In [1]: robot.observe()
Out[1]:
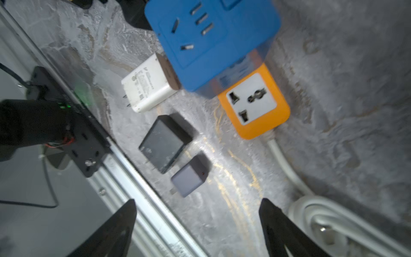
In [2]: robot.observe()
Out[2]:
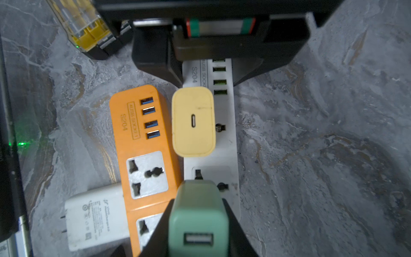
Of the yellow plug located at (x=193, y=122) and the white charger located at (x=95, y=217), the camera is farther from the white charger.
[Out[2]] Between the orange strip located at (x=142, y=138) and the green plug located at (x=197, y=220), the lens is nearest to the green plug.
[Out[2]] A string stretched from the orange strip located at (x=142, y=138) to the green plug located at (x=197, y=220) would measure 93 mm.
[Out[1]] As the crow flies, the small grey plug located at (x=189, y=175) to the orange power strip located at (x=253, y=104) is 99 mm.
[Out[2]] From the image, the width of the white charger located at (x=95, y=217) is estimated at 55 mm.
